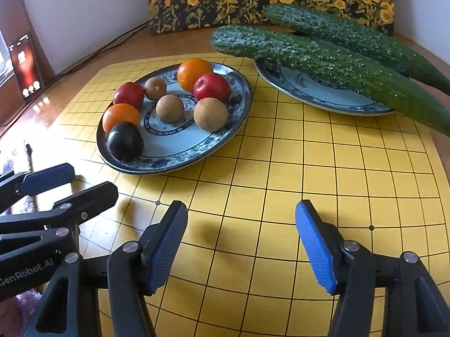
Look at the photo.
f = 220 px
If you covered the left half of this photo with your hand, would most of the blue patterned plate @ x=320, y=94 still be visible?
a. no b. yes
b
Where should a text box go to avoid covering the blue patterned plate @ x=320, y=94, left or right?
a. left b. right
a
